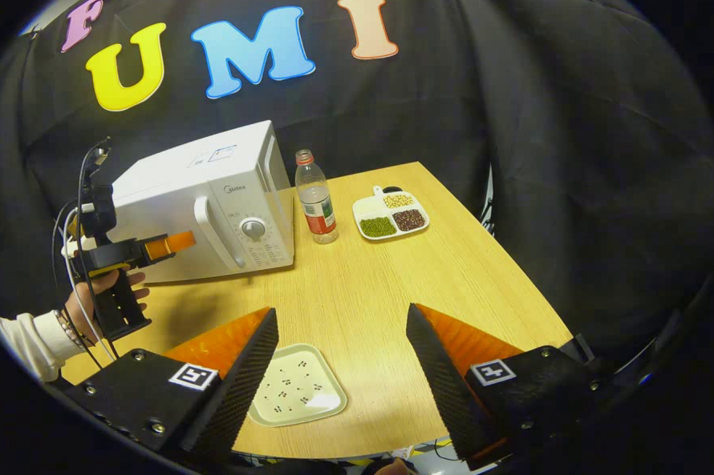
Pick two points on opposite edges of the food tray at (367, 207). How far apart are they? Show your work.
Actual span ≈ 15.8 cm
Edges: (355, 217), (421, 204)
Span in the image = sqrt((421 - 355)^2 + (217 - 204)^2) = 67 px
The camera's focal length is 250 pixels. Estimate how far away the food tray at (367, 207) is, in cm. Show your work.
Distance = focal length * actual span / span in the image = 250 * 15.8 / 67 = 59.0 cm
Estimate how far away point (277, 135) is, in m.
0.726
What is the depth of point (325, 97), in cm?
69.2
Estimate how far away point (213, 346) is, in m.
0.091
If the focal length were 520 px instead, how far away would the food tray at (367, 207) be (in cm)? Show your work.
Distance = focal length * actual span / span in the image = 520 * 15.8 / 67 = 122.6 cm
